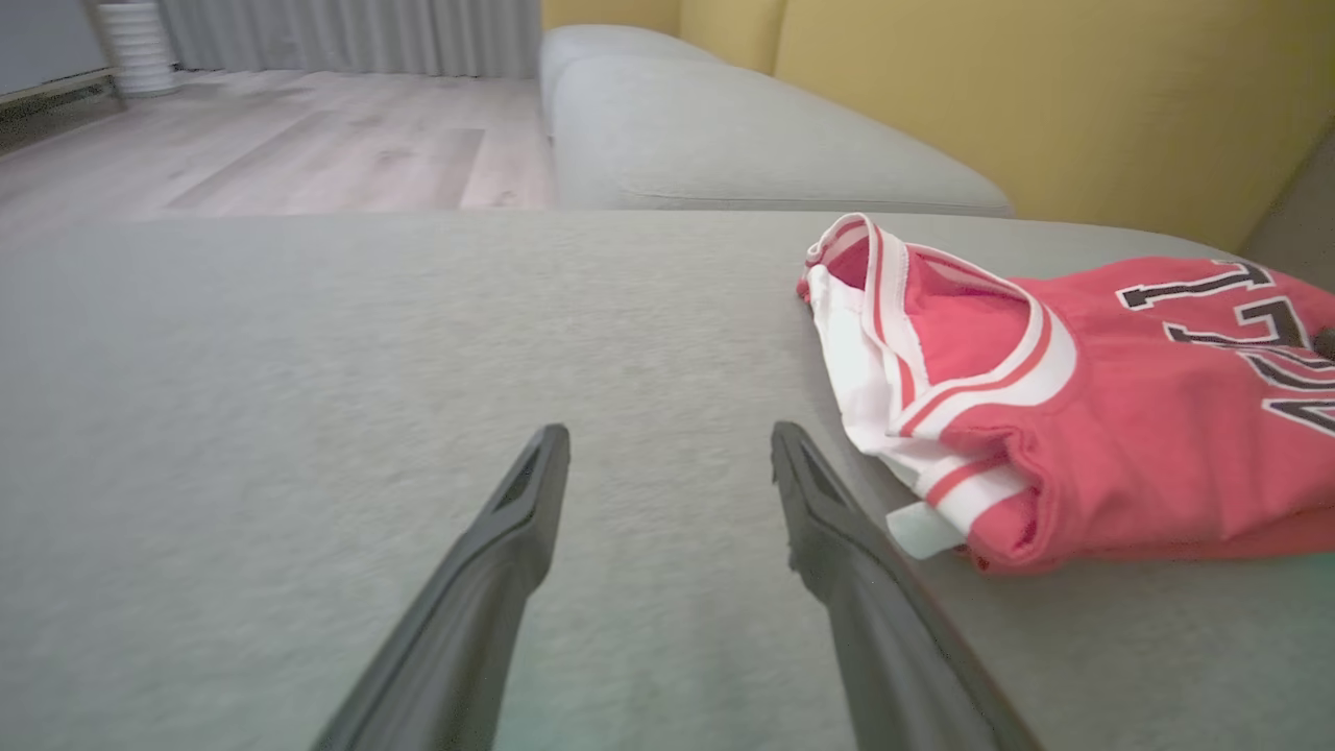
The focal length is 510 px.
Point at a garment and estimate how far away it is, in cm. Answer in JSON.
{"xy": [1042, 396], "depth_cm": 14.7}
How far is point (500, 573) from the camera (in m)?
0.073
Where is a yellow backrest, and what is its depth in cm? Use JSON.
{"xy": [1042, 93], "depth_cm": 65.4}
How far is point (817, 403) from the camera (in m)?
0.192
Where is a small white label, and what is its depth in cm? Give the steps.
Position in the image: (923, 528)
Edge pixels: (915, 504), (935, 554)
Size in pixels = sqrt((935 - 915)^2 + (554 - 504)^2) = 54 px
True size ≈ 1.5 cm
Depth = focal length * true size / size in pixels = 510 * 1.5 / 54 = 14.2 cm
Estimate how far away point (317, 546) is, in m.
0.135
